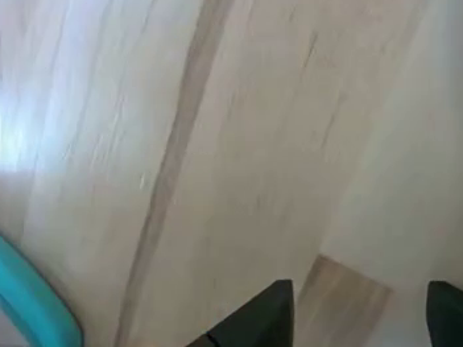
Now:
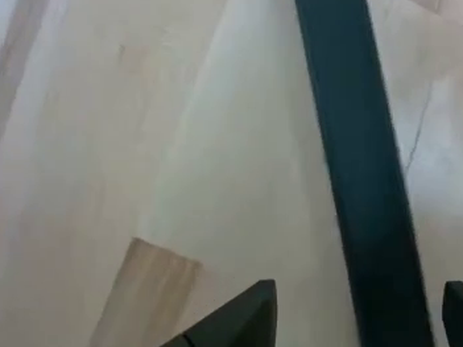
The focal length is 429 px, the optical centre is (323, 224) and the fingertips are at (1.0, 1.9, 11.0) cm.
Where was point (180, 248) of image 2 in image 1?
[367, 270]
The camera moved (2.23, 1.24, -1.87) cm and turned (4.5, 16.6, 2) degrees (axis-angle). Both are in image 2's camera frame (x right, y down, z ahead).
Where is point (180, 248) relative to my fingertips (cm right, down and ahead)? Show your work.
In image 1: (367, 270)
Lens distortion: small
With the camera's turn undone = (367, 270) rotated by (-4.5, -16.6, -2) degrees = (244, 306)
Parallax in x = 244 - 180 = 64 px
Pixels from centre = 244 - 323 = -79 px
Depth = (focal length × move right - pixels from centre × move ahead) / parallax = (429 × 2.23 - (-79) × (-1.87)) / 64 = (956.67 - 147.73) / 64 = 808.94 / 64 = 12.6 cm
Right of the camera = (x - centre x) × depth / focal length = (180 - 323) × 12.6 / 429 = -4.2 cm
Down from the camera = (y - centre y) × depth / focal length = (248 - 224) × 12.6 / 429 = 0.7 cm
Offset = (right, down, depth) - fingertips = (-4.2, 0.7, 12.6) - (1.0, 1.9, 11.0) = (-5.2, -1.2, 1.6) cm
Between the fingers? no
